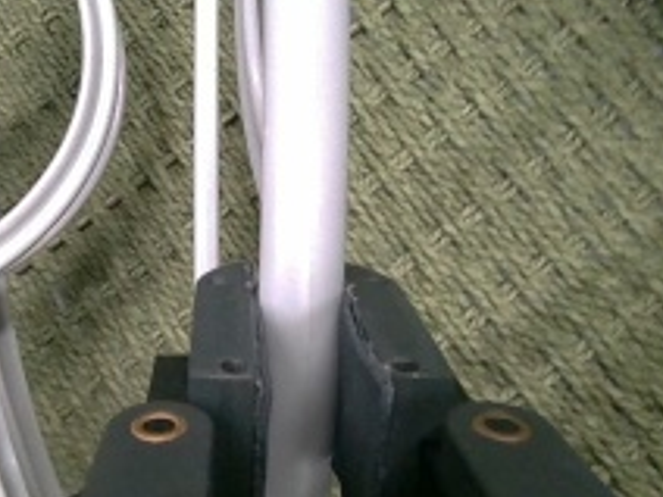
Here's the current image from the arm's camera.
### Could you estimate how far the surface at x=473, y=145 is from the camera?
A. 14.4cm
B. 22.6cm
B.

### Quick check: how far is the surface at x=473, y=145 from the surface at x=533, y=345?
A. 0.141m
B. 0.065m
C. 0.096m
B.

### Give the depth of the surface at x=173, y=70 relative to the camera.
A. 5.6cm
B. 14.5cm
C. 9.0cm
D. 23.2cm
D.

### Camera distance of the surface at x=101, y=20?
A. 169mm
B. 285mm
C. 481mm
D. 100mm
A.

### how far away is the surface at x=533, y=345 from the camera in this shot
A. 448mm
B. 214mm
B.

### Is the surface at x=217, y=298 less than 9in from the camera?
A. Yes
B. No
A.

